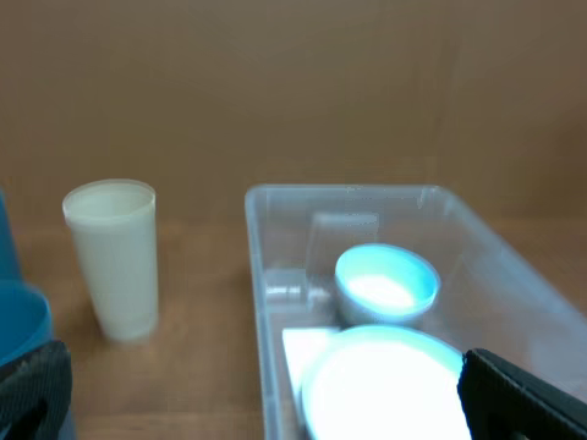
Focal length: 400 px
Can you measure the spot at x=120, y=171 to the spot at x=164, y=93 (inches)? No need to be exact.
6in
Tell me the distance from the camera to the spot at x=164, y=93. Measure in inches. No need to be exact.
23in
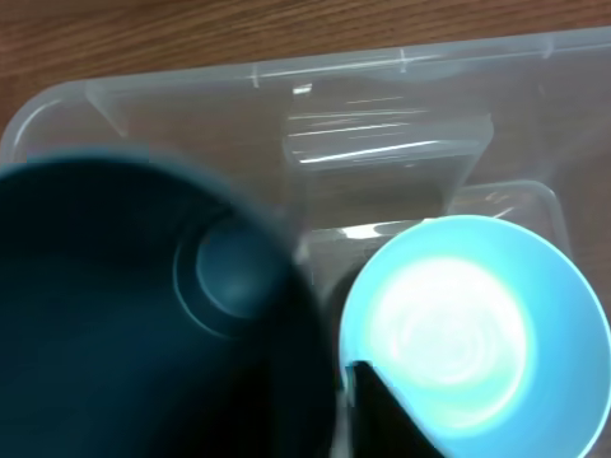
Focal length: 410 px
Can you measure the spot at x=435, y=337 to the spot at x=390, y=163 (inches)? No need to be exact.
4in
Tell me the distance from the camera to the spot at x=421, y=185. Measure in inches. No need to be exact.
8in
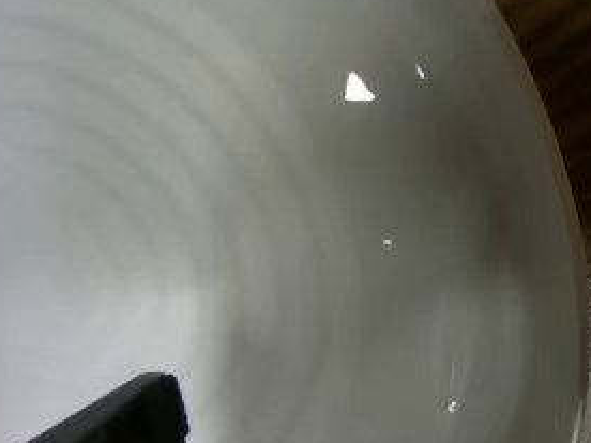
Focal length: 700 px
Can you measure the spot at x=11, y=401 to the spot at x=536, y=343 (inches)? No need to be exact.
4in
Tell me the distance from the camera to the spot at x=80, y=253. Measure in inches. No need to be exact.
5in
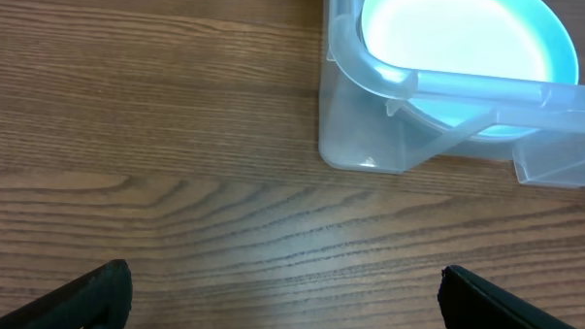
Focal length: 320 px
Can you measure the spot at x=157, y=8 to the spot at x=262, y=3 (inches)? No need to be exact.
4in
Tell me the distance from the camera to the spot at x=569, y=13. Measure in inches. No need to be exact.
14in
